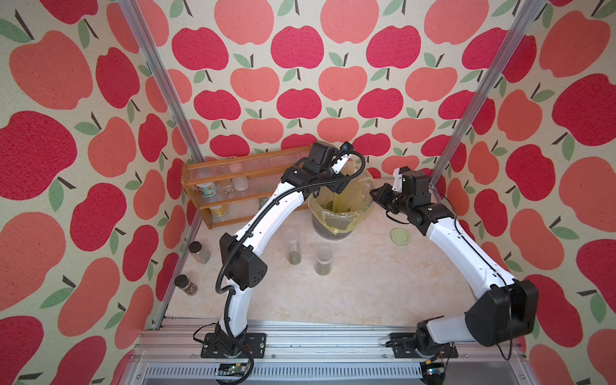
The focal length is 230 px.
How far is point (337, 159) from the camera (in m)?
0.687
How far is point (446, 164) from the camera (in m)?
1.151
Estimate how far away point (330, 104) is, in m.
0.976
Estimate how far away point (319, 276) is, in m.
0.907
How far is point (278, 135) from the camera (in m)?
1.069
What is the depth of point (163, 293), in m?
0.911
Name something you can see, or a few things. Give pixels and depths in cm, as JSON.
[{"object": "yellow can on shelf", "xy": [220, 211], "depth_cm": 103.9}, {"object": "short clear jar with beans", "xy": [325, 253], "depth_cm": 83.3}, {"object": "white bottle on shelf", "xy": [241, 183], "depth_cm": 96.8}, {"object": "aluminium base rail", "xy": [320, 355], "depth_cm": 74.2}, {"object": "tall clear jar with beans", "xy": [295, 255], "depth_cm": 93.2}, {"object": "white printed cup on shelf", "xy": [207, 190], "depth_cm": 93.0}]
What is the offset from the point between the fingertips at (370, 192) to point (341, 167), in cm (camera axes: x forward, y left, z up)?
-12.2, 11.9, 7.2
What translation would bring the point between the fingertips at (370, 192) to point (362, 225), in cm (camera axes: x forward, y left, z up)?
22.8, -2.3, -13.7
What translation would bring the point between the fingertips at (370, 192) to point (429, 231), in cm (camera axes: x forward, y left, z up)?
-26.2, -7.1, -10.4
